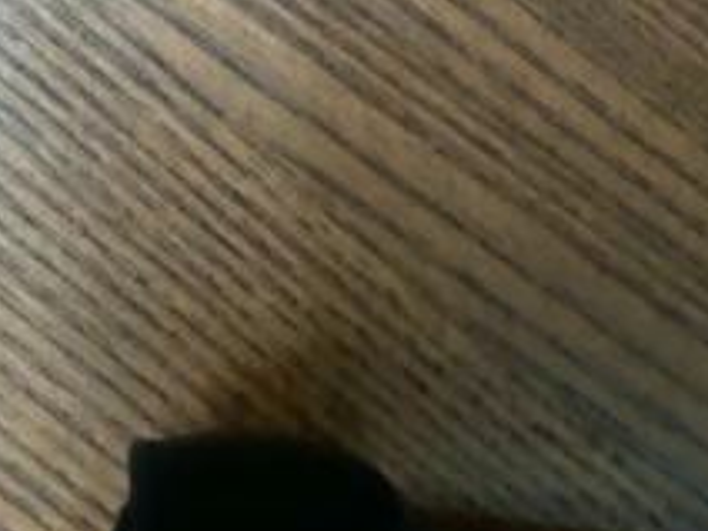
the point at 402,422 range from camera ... 101mm
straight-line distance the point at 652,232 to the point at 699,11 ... 21mm
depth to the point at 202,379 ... 97mm
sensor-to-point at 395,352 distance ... 100mm
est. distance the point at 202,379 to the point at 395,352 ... 18mm
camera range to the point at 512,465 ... 104mm
